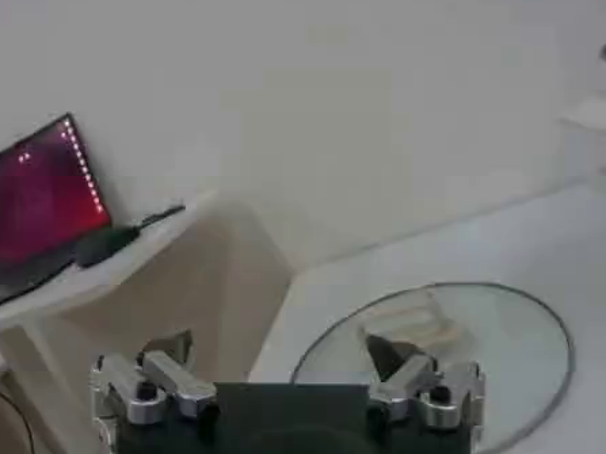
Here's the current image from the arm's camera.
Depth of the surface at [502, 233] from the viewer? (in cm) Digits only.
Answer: 64.9
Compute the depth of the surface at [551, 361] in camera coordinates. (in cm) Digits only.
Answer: 39.6
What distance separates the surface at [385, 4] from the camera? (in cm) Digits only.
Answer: 67.6
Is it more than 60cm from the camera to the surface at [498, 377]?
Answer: No
